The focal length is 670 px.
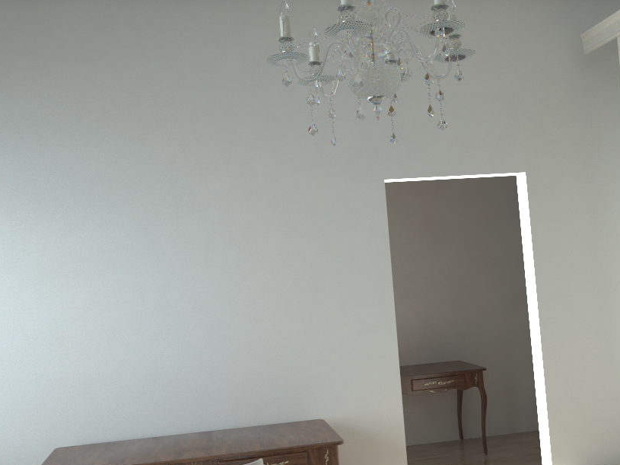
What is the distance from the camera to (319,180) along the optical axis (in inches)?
156

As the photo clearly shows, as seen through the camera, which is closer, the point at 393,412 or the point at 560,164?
the point at 393,412

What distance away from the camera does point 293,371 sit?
12.6ft

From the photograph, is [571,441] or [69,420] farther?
[571,441]

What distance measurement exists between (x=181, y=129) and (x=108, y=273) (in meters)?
0.91

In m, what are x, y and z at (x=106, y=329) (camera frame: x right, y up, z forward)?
(-1.12, -0.53, 3.69)

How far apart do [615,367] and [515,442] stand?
1540 millimetres

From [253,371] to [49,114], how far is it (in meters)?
1.83

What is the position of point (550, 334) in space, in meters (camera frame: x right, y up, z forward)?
(1.47, -0.62, 4.13)

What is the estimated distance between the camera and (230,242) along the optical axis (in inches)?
151

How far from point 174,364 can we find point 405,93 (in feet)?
6.86

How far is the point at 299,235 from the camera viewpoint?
12.8 feet

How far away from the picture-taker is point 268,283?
3.86m

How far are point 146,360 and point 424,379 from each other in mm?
2283

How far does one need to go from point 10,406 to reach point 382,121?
2629 mm

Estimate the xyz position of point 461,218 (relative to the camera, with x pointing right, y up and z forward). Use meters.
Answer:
(1.30, 0.12, 5.81)

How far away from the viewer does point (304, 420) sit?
3.83m

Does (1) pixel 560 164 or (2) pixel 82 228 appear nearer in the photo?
(2) pixel 82 228

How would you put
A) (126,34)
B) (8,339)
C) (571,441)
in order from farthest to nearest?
(571,441), (126,34), (8,339)

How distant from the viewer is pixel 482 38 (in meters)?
4.20

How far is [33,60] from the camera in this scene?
3728 mm

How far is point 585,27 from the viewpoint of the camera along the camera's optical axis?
14.2 feet

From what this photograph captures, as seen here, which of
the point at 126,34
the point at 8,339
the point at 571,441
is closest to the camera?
the point at 8,339
